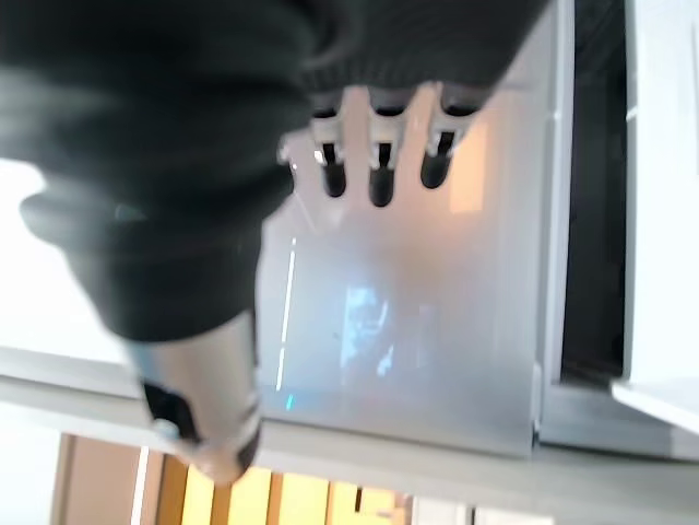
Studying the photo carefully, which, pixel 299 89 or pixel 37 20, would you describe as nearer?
pixel 37 20

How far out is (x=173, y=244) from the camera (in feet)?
0.184

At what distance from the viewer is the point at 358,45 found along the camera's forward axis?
0.068m

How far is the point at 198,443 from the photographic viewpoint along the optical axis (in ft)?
0.265

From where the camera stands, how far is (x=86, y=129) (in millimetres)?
48

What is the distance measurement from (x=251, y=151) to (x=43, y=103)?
2.8 centimetres

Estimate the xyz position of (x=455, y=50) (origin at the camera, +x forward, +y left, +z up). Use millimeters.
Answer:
(73, -26, 48)

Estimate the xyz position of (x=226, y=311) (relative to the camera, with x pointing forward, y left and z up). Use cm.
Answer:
(6.8, 2.1, -0.6)

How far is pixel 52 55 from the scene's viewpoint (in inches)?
1.69

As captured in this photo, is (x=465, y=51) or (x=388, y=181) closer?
(x=465, y=51)

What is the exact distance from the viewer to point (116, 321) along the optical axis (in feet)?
0.203

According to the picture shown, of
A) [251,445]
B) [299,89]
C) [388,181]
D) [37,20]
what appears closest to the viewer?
[37,20]

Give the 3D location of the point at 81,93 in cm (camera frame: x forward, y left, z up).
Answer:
(4.6, 3.3, 2.5)

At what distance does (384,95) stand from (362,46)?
2.88 inches

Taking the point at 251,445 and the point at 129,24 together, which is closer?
the point at 129,24

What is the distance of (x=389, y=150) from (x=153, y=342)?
15.0 centimetres

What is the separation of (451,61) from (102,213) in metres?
0.076

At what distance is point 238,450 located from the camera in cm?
9.0

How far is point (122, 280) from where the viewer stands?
58 millimetres

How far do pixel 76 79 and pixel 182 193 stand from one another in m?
0.018

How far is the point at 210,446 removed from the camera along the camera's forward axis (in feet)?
0.272

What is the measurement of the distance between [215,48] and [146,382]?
0.060 metres

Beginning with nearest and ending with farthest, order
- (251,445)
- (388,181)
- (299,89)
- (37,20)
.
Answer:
(37,20) → (299,89) → (251,445) → (388,181)
